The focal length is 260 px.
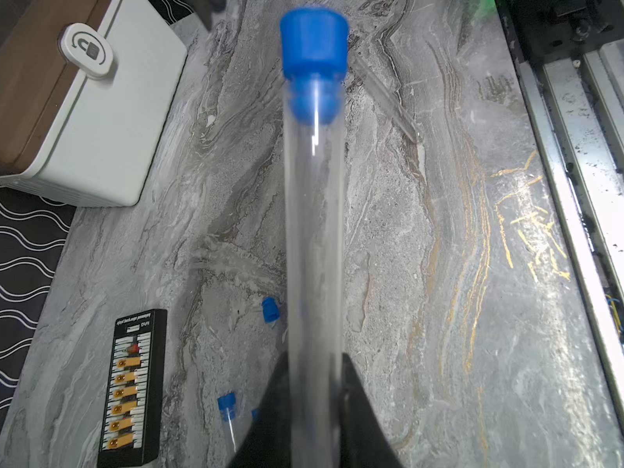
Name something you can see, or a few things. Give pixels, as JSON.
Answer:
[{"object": "bare clear tube", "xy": [385, 101]}, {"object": "blue stopper", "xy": [313, 40]}, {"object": "clear test tube", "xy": [315, 243]}]

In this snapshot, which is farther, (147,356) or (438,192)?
(147,356)

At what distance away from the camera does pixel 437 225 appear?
0.236 metres

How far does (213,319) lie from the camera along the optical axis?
30.7cm

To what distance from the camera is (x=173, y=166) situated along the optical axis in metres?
0.416

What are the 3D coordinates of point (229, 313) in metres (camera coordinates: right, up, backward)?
(-0.092, -0.082, -0.301)

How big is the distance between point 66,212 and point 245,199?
0.434 metres

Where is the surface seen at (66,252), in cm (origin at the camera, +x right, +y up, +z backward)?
(-43.0, -3.0, -47.7)

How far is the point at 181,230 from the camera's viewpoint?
36.8 centimetres

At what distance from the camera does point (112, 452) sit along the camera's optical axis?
292mm

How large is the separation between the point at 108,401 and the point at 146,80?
1.374ft

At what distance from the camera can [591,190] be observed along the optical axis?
0.648ft

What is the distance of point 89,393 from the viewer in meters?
0.357

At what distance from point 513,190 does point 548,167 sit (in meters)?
0.033

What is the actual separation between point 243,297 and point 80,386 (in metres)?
0.268

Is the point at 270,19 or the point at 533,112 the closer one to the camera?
the point at 533,112

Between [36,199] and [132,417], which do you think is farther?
[36,199]

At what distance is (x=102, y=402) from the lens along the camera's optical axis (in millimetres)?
343
